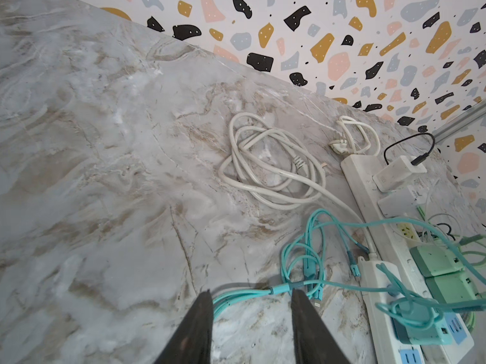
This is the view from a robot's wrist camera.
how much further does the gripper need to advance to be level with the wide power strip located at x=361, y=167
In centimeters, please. Approximately 28.4 cm.
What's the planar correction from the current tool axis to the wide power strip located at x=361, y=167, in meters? Move 0.189 m right and 0.065 m down.
